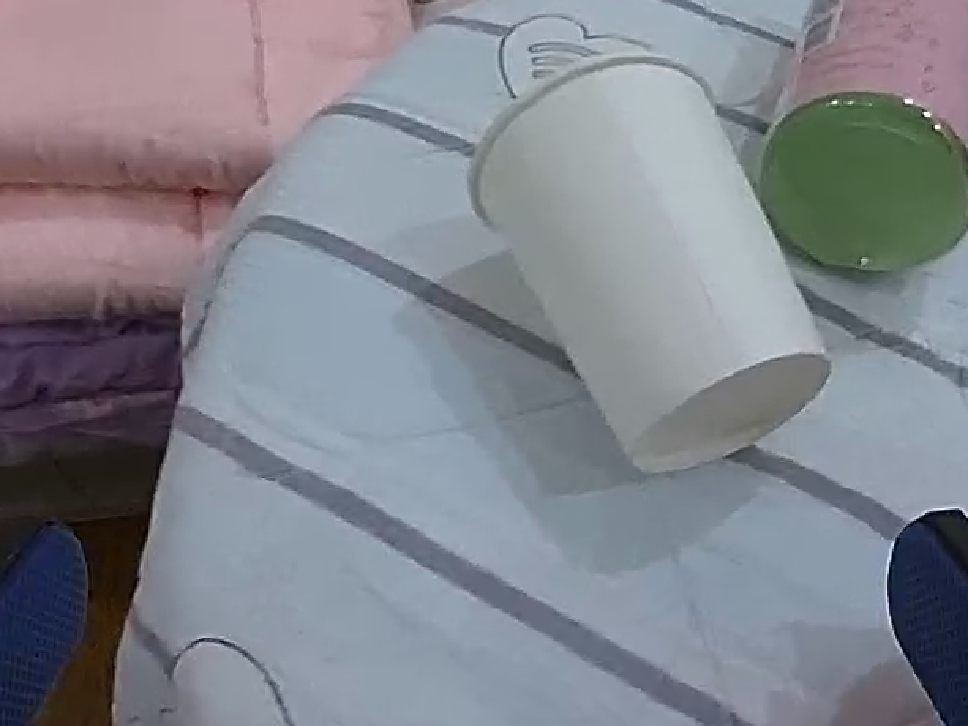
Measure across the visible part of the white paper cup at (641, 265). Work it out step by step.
True size ≈ 5.6 cm
Endpoints: (552, 321), (753, 196)
Size in the image = sqrt((753 - 552)^2 + (321 - 196)^2) = 237 px
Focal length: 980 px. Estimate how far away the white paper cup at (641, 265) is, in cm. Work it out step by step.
Depth = focal length * true size / size in the image = 980 * 5.6 / 237 = 23.2 cm
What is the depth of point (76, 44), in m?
0.675
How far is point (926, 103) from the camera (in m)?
0.245
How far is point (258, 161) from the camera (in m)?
0.674
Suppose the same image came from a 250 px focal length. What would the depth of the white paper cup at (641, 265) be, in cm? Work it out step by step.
Depth = focal length * true size / size in the image = 250 * 5.6 / 237 = 5.9 cm
